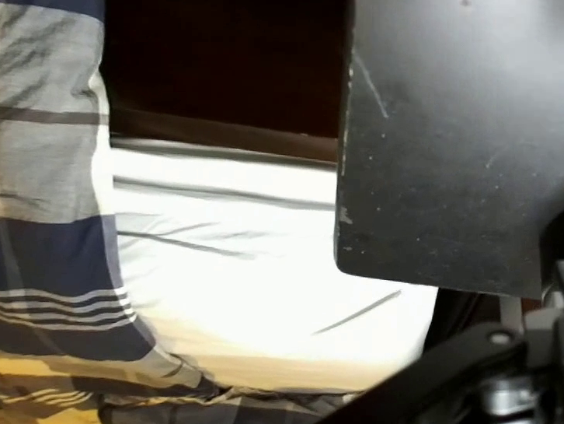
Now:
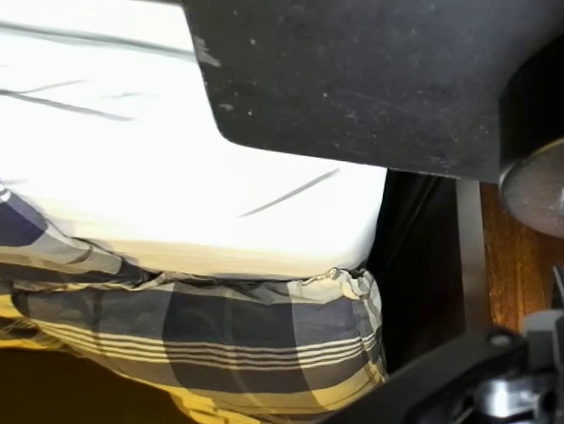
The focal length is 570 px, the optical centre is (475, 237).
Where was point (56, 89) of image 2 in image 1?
[183, 232]
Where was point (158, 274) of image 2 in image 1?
[227, 389]
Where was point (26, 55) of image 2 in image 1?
[164, 207]
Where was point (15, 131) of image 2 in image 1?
[148, 265]
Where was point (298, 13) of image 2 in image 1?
[411, 192]
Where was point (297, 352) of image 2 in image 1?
out of view
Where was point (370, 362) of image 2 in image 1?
out of view
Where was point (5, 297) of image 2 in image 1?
[92, 412]
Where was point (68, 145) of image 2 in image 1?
[186, 275]
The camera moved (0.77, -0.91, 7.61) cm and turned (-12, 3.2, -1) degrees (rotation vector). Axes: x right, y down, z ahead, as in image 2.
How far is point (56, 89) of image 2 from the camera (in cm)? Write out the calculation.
In image 1: (183, 232)
Lens distortion: small
Corrected for the turn = (183, 232) rotated by (12, -3.2, 1) degrees = (134, 103)
Parallax in x = 134 - 56 = 78 px
Pixels from centre = 134 - 475 = -341 px
Depth = (focal length · move right - pixels from centre · move ahead) / parallax = (570 · 0.77 - (-341) · 7.61) / 78 = (438.9 - (-2595.01)) / 78 = 3033.91 / 78 = 38.9 cm
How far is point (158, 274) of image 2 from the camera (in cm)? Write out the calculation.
In image 1: (227, 389)
Lens distortion: small
Corrected for the turn = (227, 389) rotated by (12, -3.2, 1) degrees = (195, 264)
Parallax in x = 195 - 158 = 37 px
Pixels from centre = 195 - 475 = -280 px
Depth = (focal length · move right - pixels from centre · move ahead) / parallax = (570 · 0.77 - (-280) · 7.61) / 37 = (438.9 - (-2130.8)) / 37 = 2569.7 / 37 = 69.5 cm
